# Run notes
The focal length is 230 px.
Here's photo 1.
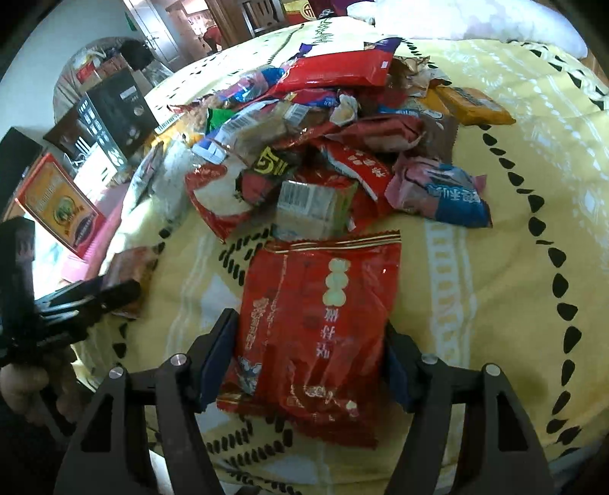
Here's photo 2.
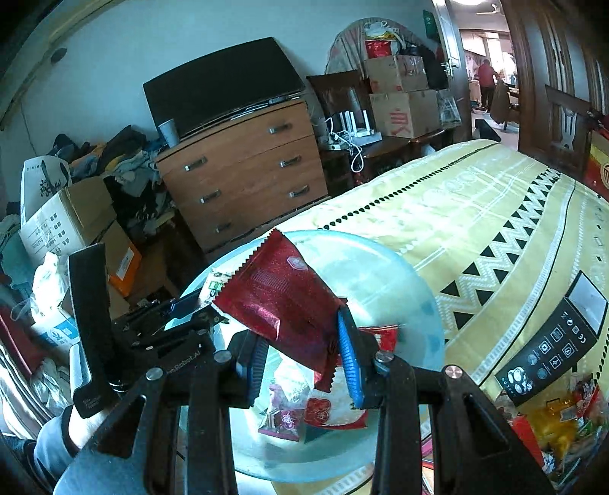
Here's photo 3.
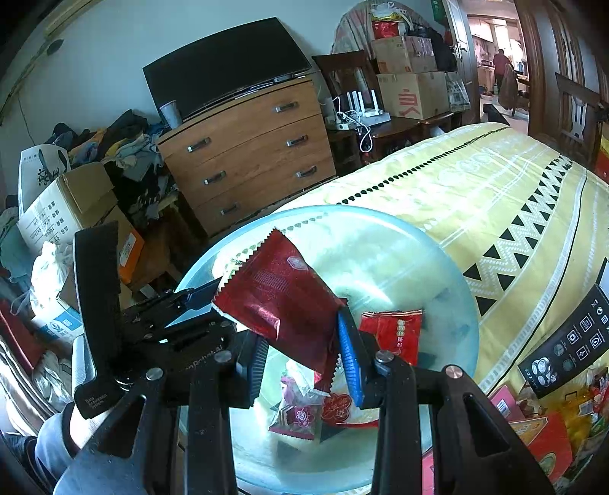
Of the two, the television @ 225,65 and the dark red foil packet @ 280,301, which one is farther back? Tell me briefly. Probably the television.
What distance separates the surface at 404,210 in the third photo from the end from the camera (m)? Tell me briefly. Looks like 0.133 m.
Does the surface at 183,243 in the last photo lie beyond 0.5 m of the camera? yes
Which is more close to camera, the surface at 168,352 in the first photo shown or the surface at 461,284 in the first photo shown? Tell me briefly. The surface at 461,284 in the first photo shown is closest.
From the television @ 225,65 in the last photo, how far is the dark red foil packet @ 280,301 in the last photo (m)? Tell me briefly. It comes to 1.285 m.
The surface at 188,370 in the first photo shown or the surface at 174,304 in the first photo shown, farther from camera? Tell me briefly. Looks like the surface at 174,304 in the first photo shown.
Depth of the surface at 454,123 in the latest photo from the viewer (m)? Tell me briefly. Maybe 1.332 m.
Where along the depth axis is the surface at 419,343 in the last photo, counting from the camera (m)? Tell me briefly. 0.248 m.
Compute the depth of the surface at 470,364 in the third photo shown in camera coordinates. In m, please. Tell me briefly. The surface at 470,364 in the third photo shown sits about 0.142 m away.
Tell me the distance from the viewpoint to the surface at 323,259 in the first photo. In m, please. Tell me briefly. That's 0.103 m.
